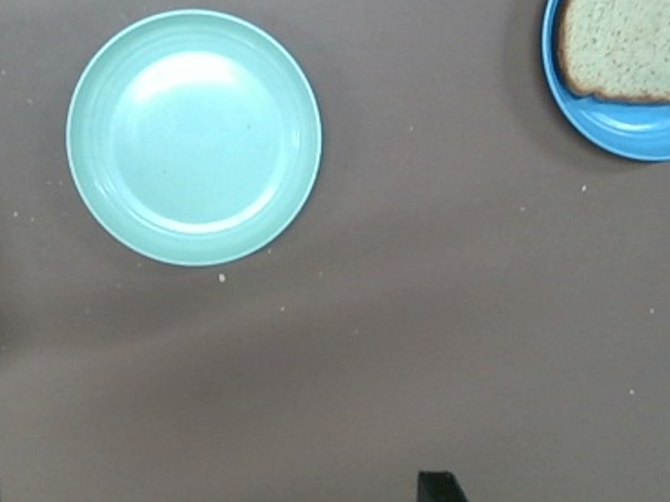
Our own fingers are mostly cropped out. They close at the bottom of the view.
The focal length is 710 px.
Please give the three-axis offset from the jaws to the mint green plate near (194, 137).
Left 40 millimeters, up 92 millimeters, forward 412 millimeters.
